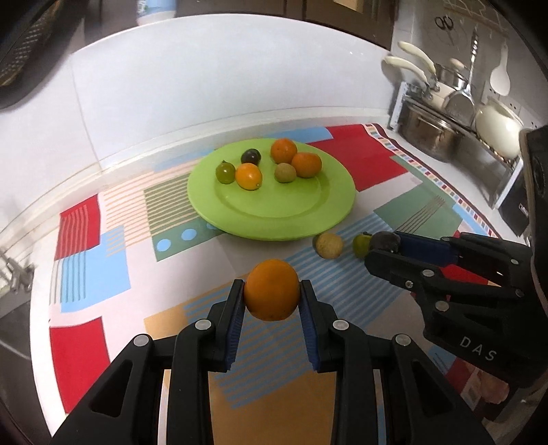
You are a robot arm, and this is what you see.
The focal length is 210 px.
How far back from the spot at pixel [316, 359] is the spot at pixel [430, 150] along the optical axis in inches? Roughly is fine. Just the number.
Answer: 14
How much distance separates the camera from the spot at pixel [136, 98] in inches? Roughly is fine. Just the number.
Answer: 8
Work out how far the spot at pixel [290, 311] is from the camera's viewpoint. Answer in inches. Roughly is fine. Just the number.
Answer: 4
